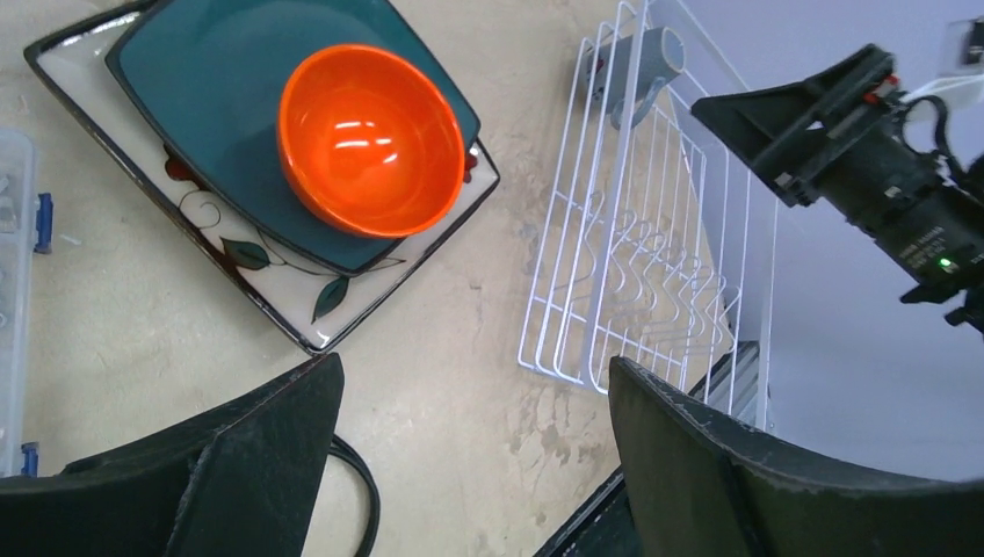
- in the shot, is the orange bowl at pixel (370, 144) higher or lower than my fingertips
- Higher
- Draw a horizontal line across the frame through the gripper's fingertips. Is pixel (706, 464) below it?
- Yes
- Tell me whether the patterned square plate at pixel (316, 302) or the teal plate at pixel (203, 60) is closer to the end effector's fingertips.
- The patterned square plate
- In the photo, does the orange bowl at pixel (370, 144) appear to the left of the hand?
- Yes
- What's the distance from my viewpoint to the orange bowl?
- 307 mm
